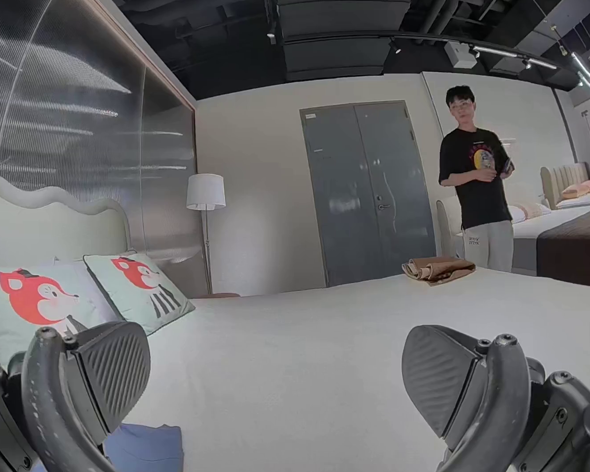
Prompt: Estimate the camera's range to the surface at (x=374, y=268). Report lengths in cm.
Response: roughly 293 cm

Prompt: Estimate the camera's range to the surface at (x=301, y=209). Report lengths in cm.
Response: roughly 292 cm

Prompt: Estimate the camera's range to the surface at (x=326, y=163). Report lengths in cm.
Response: roughly 292 cm

